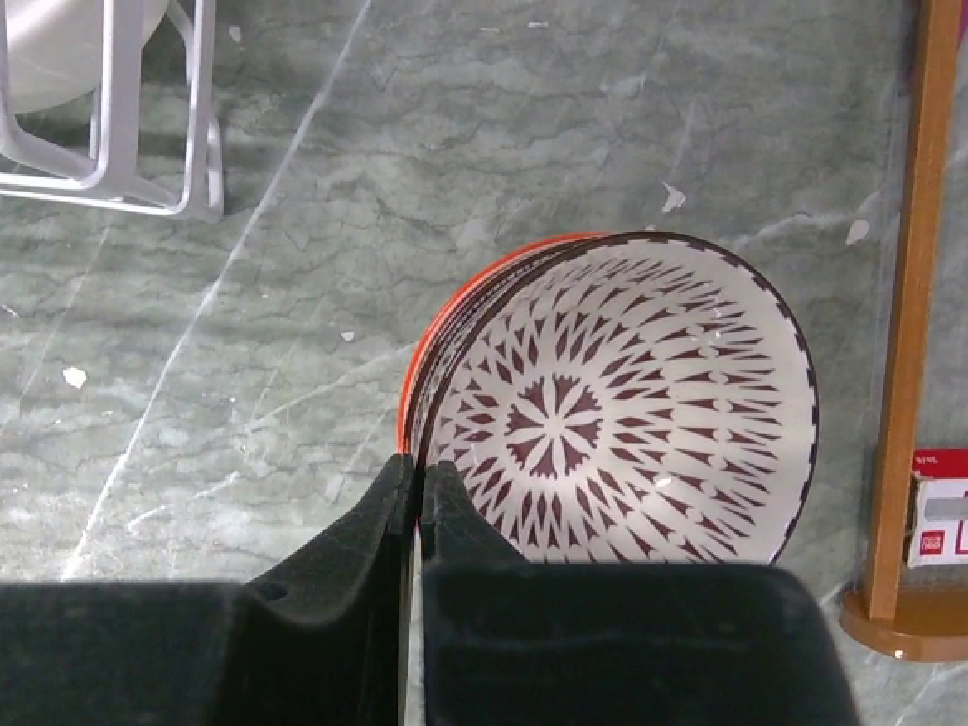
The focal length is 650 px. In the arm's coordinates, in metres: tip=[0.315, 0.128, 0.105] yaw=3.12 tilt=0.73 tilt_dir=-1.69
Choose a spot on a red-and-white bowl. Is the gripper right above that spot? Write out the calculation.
Red-and-white bowl: at (620, 416)
Spot straight below the gripper: (419, 397)
Error right in the picture ≈ 0.060 m
Error up in the picture ≈ 0.002 m
Picture right, in the arm's axes = (cos(yaw), sin(yaw)) = (cos(3.12), sin(3.12)) = (-1.000, 0.022)
Picture up, in the arm's axes = (-sin(yaw), cos(yaw)) = (-0.022, -1.000)
Move = error right · picture right + error up · picture up = 0.060 · (-1.000, 0.022) + 0.002 · (-0.022, -1.000) = (-0.060, -0.001) m
New position = tip + move = (0.315, 0.128) + (-0.060, -0.001) = (0.255, 0.127) m
Distance to move = √((-0.060)² + (-0.001)²) = 0.060 m
Lined up (within 0.02 m)? 0.060 ≥ 0.02, so no
